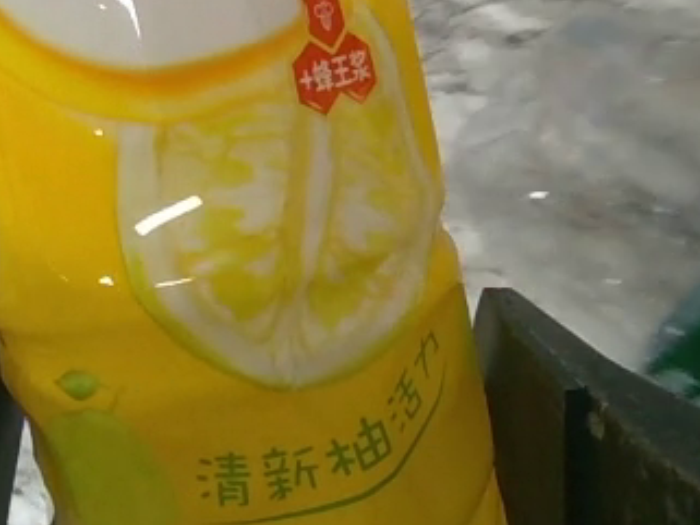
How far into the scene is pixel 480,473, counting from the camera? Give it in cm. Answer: The depth is 12.2cm.
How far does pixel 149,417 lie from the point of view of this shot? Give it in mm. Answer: Looks like 102mm.
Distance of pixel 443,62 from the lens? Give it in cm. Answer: Its depth is about 26.8cm.
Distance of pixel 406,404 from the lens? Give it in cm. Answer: Around 11.0cm.
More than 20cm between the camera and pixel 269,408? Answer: Nope
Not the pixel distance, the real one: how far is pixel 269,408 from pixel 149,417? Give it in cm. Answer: My estimate is 1.3cm.
